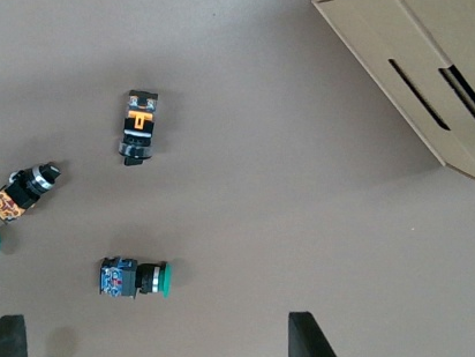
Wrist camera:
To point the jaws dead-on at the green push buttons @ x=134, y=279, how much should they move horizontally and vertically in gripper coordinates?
4.5 centimetres left; 11.4 centimetres down
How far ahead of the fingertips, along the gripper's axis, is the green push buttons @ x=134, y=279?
32.4 centimetres
